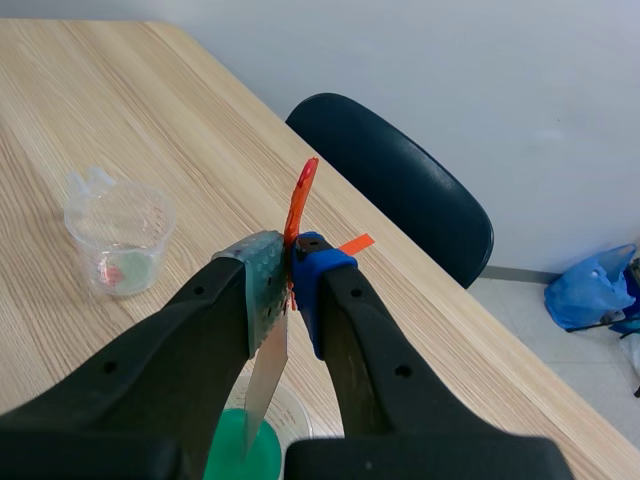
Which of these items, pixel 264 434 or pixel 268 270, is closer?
pixel 268 270

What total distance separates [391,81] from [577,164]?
0.776 m

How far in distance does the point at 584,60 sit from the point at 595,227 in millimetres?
844

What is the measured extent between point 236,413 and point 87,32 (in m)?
0.732

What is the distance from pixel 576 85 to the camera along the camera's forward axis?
1082 mm

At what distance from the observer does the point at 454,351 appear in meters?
0.500

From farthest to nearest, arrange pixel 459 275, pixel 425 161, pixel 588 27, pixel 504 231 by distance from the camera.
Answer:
pixel 504 231 > pixel 588 27 > pixel 425 161 > pixel 459 275

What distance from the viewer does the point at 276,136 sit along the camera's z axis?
2.237 feet

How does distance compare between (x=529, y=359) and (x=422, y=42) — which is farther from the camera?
(x=422, y=42)

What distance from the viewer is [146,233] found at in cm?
45.6

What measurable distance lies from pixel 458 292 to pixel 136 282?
1.407 ft

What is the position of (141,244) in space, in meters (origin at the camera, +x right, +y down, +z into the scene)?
(-0.210, 0.008, 0.444)

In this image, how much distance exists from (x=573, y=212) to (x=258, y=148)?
4.543 feet

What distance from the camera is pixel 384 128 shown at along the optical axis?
68.4 cm

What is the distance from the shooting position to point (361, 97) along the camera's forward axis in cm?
101.7

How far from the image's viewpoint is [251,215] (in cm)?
53.6

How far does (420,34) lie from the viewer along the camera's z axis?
3.002ft

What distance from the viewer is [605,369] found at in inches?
66.70

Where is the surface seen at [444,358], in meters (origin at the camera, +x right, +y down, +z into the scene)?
(0.148, 0.151, 0.487)

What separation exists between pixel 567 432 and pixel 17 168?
2.421 feet

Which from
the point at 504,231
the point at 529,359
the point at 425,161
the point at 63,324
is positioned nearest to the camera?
the point at 63,324

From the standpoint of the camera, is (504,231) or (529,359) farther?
(504,231)

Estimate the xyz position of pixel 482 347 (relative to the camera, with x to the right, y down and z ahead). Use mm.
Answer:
(210, 147, 521)
